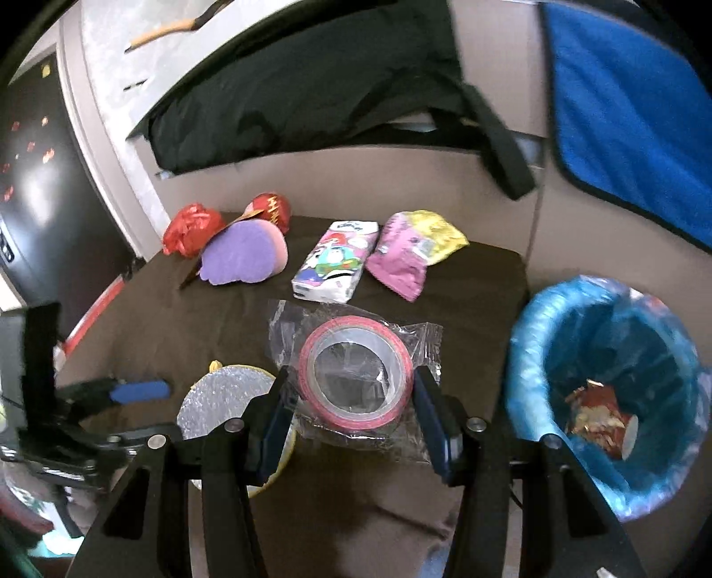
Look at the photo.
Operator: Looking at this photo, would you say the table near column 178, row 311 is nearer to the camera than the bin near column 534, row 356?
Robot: No
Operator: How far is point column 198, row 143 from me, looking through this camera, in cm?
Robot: 35.9 cm or so.
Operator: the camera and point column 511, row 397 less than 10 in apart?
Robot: Yes
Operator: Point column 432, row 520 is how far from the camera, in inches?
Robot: Estimated at 4.6 in.
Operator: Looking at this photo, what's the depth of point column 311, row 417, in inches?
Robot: About 4.1 in.
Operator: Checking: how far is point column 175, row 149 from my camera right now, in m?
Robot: Its depth is about 0.407 m.
